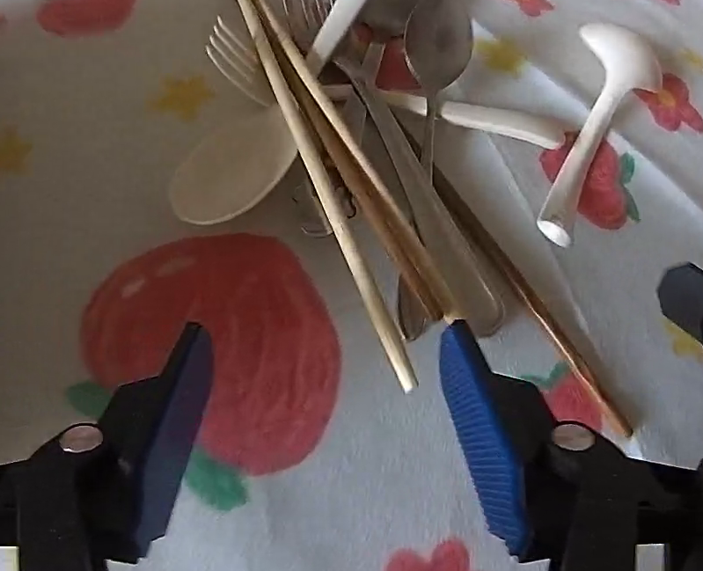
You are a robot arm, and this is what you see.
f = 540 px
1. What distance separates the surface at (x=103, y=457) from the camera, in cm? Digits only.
7
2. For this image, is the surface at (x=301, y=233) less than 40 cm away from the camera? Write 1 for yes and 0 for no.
1
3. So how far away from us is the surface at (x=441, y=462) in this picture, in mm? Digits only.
155
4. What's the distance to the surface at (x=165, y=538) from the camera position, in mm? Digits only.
132
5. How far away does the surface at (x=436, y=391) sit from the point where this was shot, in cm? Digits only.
16
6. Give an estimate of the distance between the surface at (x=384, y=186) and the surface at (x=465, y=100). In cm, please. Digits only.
8
